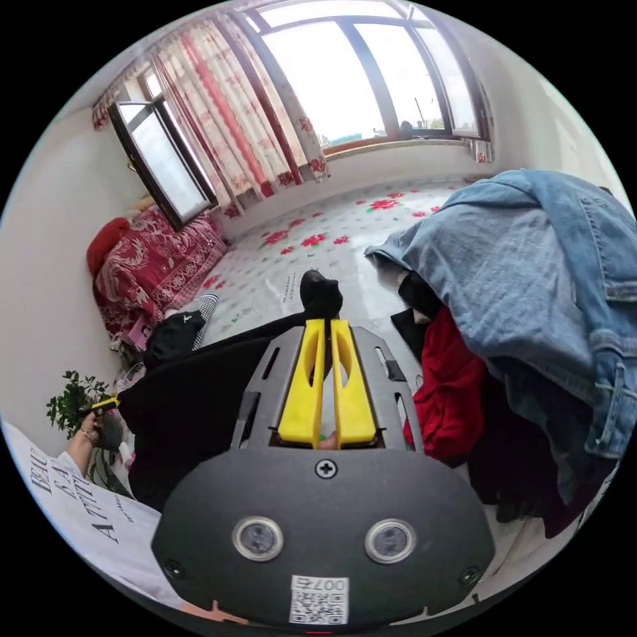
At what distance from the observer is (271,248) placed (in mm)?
1076

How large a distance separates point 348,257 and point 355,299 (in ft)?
0.86

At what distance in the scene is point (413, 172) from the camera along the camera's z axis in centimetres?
112.2

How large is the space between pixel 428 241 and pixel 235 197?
1504 millimetres

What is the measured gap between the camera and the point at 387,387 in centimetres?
7.2

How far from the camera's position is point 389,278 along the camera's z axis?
0.59 metres

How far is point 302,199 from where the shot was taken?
1297mm

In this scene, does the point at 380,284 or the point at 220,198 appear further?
the point at 220,198

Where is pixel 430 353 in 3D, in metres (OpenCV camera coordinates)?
(0.245, 0.064, 0.351)

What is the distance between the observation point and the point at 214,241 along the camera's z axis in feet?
4.27

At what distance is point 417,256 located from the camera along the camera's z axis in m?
0.33

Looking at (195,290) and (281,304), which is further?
(195,290)

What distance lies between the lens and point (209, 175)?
1.01 meters

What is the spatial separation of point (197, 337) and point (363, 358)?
0.75 metres

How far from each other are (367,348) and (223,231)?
1.77m

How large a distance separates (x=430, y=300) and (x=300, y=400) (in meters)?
0.45

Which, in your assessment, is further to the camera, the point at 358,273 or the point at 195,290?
the point at 195,290

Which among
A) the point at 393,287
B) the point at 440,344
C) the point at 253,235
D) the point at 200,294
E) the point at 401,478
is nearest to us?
the point at 401,478

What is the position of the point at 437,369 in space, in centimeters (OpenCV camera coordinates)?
(23.8, 9.0, 31.4)

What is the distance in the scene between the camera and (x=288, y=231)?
3.816ft

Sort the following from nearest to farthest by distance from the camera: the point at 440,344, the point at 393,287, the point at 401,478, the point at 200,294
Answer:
the point at 401,478
the point at 440,344
the point at 393,287
the point at 200,294

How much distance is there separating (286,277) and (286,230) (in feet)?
1.94

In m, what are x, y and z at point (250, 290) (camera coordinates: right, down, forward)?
(-0.313, -0.159, 0.843)
